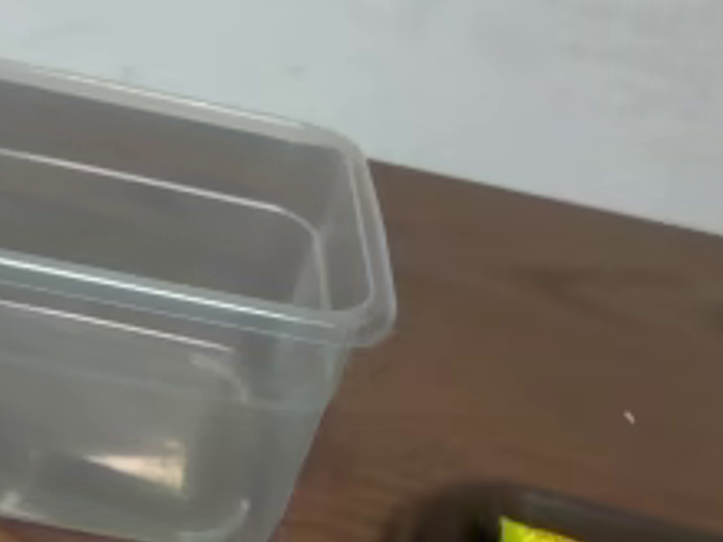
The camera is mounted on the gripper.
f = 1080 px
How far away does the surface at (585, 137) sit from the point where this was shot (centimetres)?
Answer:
~63.4 cm
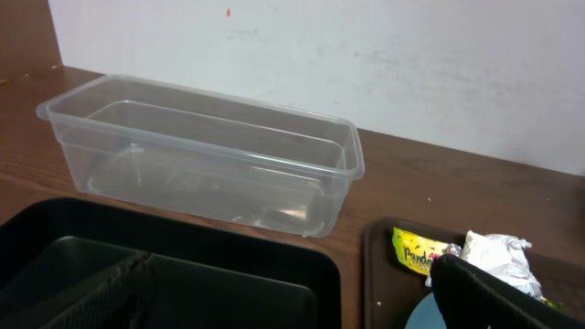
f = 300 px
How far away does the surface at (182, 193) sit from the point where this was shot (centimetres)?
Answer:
~31.4 cm
